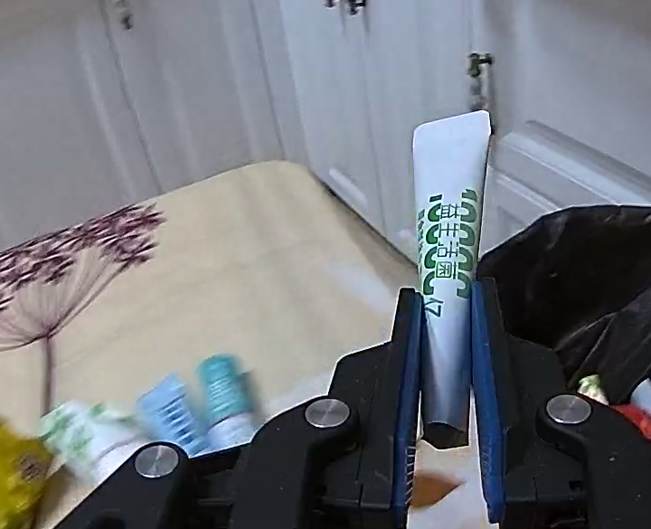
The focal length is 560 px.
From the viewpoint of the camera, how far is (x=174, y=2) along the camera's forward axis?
0.942 metres

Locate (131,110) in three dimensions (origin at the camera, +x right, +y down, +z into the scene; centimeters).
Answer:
(-39.6, -28.5, 103.0)

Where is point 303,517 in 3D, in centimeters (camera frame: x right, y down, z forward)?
(-0.4, 3.2, 6.6)

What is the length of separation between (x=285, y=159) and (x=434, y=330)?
46.92 inches

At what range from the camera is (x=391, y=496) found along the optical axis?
7.3 centimetres

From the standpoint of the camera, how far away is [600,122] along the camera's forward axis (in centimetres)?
47.2

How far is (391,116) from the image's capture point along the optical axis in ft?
2.744

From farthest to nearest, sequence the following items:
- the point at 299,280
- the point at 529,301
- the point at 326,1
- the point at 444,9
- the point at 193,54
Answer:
1. the point at 193,54
2. the point at 326,1
3. the point at 444,9
4. the point at 529,301
5. the point at 299,280

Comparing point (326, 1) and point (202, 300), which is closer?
point (202, 300)

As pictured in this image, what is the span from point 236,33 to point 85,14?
31.6 cm

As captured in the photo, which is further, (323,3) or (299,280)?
(323,3)

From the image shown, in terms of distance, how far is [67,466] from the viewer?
0.710ft

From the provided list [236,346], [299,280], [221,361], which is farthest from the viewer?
[299,280]

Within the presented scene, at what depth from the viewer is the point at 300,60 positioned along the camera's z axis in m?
1.071

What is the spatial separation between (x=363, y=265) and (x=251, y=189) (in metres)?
0.104

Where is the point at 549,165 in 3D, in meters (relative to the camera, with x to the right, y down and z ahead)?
(0.245, -0.107, 0.568)

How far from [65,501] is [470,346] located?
19.0cm

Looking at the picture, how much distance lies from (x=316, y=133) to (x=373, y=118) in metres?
0.299

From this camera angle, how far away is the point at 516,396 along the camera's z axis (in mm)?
87

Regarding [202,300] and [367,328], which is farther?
[202,300]

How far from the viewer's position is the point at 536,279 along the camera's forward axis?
1.261 ft

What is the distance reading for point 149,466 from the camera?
0.250 ft

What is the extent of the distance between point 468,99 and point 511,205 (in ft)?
0.473
